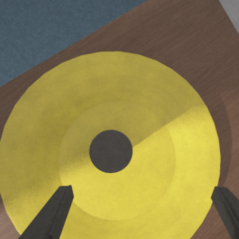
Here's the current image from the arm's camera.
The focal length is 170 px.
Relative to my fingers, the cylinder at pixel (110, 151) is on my left.
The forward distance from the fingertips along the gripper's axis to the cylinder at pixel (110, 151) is 3.2 cm.
